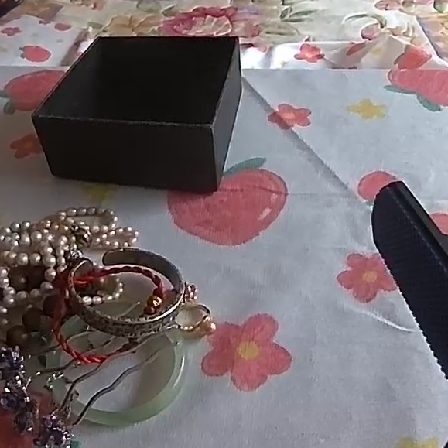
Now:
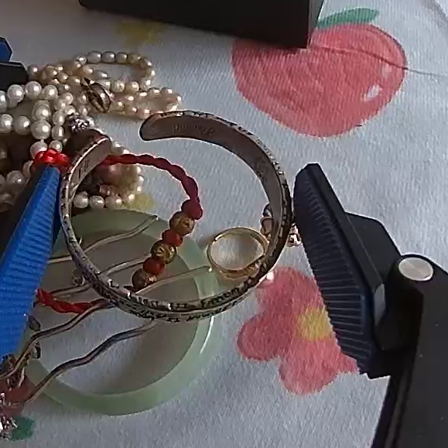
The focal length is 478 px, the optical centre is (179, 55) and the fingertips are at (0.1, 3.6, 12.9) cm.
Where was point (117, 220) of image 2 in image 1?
[112, 307]
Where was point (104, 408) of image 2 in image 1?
[125, 420]
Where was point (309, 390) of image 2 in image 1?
[252, 388]
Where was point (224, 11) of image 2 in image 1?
[157, 175]
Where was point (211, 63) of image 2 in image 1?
[154, 208]
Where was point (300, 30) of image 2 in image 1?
[211, 181]
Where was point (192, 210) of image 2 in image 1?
[159, 293]
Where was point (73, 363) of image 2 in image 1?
[101, 392]
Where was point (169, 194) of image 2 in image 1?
[142, 288]
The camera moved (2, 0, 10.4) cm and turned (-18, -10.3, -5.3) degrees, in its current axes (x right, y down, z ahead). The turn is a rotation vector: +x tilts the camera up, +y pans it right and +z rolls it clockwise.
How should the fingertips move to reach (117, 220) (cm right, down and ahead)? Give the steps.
Same point in image 1: (112, 307)
Lens distortion: too large to triangulate
Depth: about 15.6 cm
Right of the camera: about -2.1 cm
Down from the camera: about 5.7 cm
From the fingertips = (right, down, depth) - fingertips = (-2.1, 5.7, 15.6) - (0.1, 3.6, 12.9) = (-2.2, 2.1, 2.7) cm
Is that point where the fingertips would close? no
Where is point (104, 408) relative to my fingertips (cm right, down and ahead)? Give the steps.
Same point in image 1: (125, 420)
Lens distortion: too large to triangulate
Depth: about 11.2 cm
Right of the camera: about -2.2 cm
Down from the camera: about 10.5 cm
From the fingertips = (right, down, depth) - fingertips = (-2.2, 10.5, 11.2) - (0.1, 3.6, 12.9) = (-2.3, 6.9, -1.7) cm
Is that point where the fingertips would close? no
